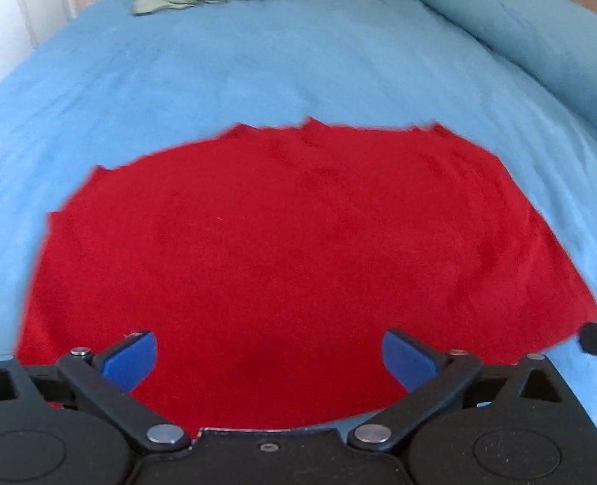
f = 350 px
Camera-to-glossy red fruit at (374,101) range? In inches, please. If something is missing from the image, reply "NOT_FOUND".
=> NOT_FOUND
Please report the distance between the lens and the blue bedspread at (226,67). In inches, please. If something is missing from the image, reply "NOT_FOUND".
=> I'd estimate 19.5 in.
